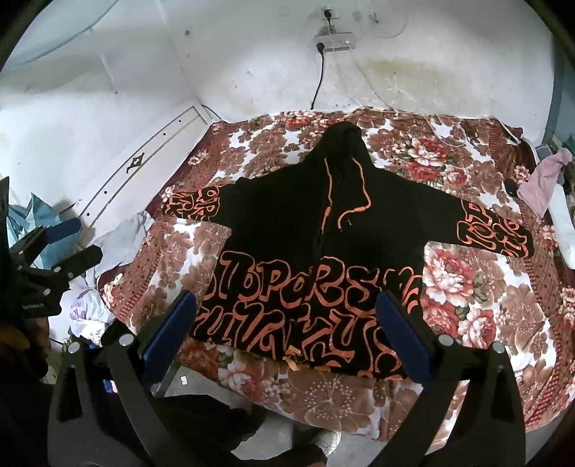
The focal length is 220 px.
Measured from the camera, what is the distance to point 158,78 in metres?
0.93

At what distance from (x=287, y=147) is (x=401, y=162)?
51.9cm

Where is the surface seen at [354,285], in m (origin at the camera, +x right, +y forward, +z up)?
(0.163, 0.513, -0.132)

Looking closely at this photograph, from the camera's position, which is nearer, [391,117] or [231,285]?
[231,285]

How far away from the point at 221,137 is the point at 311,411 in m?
1.34

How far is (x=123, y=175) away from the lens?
2.914 ft

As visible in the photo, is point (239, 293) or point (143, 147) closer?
point (239, 293)

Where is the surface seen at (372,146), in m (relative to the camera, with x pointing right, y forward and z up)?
(0.368, 0.853, 0.372)

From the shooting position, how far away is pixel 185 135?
3.868 ft

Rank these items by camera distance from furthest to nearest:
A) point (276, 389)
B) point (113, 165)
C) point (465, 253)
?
1. point (113, 165)
2. point (465, 253)
3. point (276, 389)

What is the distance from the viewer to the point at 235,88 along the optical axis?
110.0 centimetres

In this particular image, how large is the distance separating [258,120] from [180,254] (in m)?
0.88

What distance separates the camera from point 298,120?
1.05 m

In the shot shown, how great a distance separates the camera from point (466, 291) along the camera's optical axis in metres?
0.42

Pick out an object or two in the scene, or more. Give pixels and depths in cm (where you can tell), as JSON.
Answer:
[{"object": "pink cloth", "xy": [543, 183]}, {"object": "black cable", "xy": [321, 48]}, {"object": "floral blanket", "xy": [467, 287], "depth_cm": 42.8}, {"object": "black hoodie", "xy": [306, 223], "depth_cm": 68.5}]

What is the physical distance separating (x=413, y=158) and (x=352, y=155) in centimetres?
26.3

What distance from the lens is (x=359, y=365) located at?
0.39m

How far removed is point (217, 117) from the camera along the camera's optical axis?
4.319 feet
